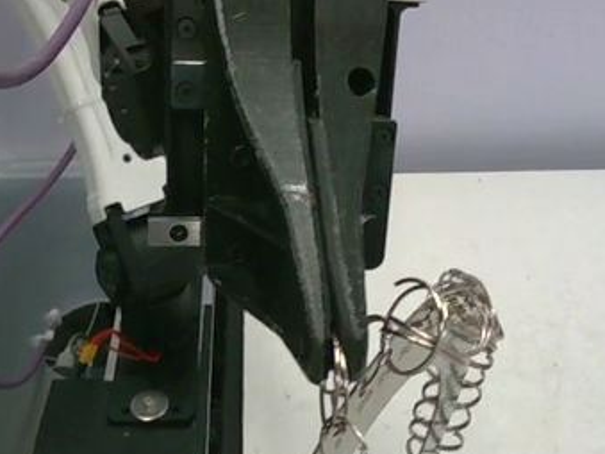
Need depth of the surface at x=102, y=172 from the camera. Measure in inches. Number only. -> 19.5
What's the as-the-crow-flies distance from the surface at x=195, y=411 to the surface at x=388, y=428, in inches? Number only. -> 5.9
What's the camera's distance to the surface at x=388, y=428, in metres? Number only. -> 0.535
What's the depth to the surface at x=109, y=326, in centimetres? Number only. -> 60.2
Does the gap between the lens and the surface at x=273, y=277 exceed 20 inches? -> no
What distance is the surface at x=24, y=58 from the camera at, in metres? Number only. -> 0.743
